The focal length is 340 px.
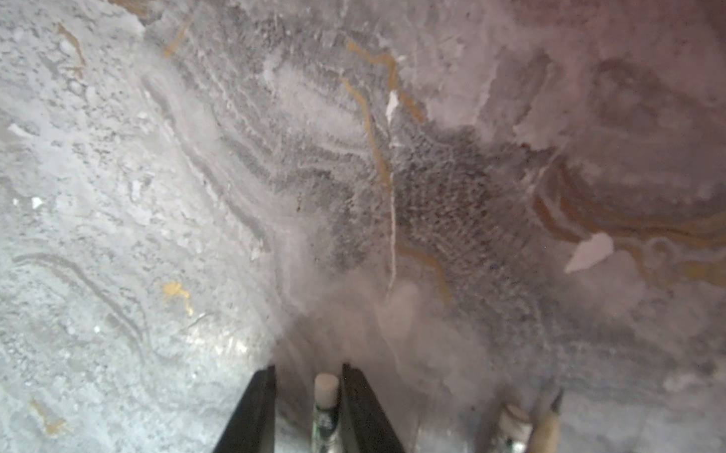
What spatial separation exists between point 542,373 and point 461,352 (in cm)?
2.2

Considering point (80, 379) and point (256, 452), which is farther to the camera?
point (80, 379)

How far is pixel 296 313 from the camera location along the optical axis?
0.320 feet

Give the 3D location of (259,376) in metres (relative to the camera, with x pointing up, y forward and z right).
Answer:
(-0.037, 0.088, -0.028)

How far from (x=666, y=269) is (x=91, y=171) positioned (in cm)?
16.0

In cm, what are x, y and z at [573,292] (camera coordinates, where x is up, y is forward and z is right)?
(-1.5, 9.9, 5.4)

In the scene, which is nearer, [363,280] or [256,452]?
[256,452]

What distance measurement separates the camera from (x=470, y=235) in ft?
0.316

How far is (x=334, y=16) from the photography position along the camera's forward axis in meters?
0.086

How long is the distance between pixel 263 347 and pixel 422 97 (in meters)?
0.080

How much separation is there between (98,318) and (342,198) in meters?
0.084

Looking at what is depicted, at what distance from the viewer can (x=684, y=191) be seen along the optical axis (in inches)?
3.81

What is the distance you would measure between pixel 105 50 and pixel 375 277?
0.329 feet

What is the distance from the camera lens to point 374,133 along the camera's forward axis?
0.300 feet

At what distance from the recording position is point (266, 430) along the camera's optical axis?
0.278 ft

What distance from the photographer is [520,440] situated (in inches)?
3.99

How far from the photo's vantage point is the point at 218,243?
0.094m

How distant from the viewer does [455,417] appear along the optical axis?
0.103m

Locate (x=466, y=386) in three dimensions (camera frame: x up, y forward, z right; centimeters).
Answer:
(-4.1, 10.2, 2.7)

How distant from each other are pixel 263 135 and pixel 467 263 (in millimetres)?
65
